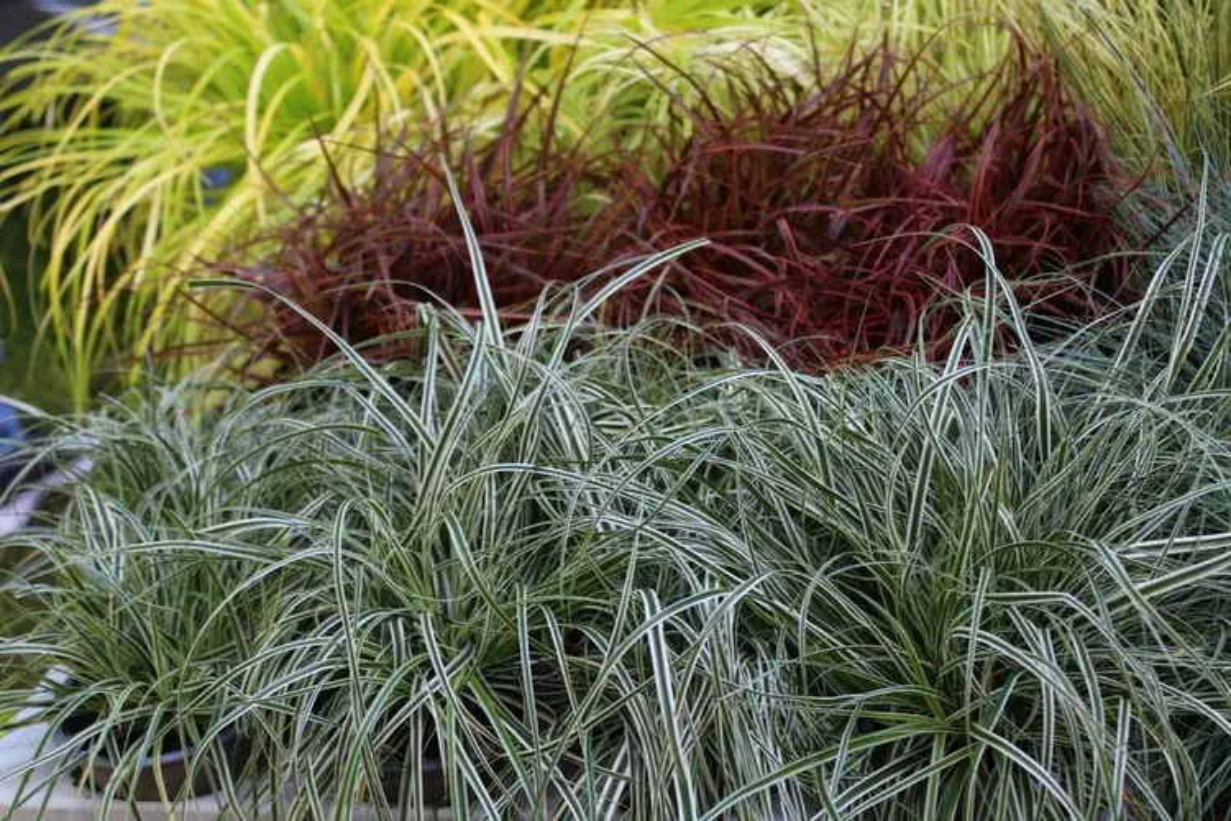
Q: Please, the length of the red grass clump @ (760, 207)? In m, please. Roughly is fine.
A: 0.7 m
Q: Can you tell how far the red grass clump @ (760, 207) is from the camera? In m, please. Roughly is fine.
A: 1.3 m
